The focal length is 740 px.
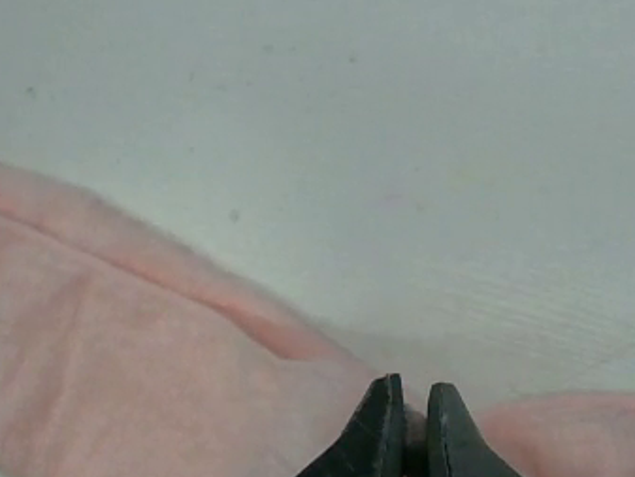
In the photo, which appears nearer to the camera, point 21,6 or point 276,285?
point 276,285

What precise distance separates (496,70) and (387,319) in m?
0.127

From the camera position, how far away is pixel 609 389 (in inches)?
11.86

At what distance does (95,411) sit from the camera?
0.360 m

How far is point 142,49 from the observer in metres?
0.397

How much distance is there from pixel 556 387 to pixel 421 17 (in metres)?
0.186

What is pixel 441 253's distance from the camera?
0.334 metres

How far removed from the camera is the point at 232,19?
1.272 feet

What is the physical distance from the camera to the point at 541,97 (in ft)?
1.109

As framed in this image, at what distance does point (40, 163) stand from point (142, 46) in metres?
0.078

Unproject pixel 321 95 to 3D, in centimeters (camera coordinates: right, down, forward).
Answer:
(0.3, -6.8, 36.7)

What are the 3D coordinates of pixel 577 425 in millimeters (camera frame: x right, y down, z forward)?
(109, 78, 296)

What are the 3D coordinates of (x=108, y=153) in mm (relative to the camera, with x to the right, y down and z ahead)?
(-102, -41, 389)

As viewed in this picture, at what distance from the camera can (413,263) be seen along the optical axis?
1.103 feet

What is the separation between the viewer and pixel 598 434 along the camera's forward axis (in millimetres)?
291

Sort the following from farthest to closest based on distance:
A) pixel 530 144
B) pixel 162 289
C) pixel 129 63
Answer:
pixel 129 63, pixel 162 289, pixel 530 144

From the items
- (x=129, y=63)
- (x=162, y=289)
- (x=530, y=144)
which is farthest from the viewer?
(x=129, y=63)

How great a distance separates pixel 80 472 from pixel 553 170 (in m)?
0.260

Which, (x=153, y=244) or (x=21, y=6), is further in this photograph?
(x=21, y=6)

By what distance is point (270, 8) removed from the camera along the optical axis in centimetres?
38.4

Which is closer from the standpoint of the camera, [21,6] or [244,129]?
[244,129]

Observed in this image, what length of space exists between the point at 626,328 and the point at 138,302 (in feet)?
0.743

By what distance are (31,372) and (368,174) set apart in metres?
0.188
